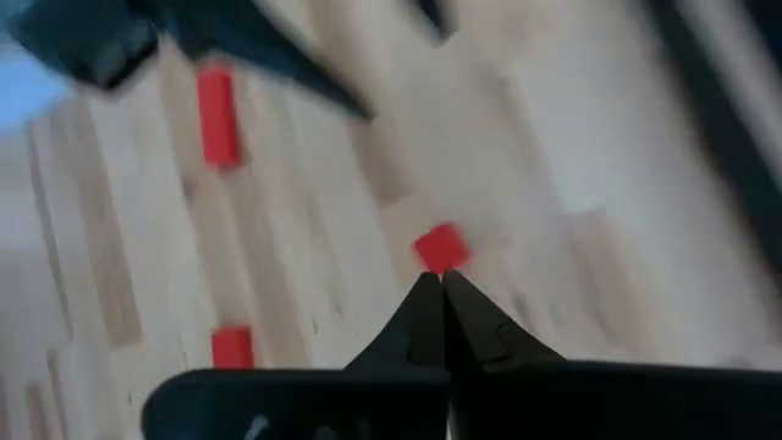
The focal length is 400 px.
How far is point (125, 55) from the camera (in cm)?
13.5
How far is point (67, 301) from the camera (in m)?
0.41
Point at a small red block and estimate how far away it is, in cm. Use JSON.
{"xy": [441, 248], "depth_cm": 29.8}
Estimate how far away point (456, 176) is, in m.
0.30
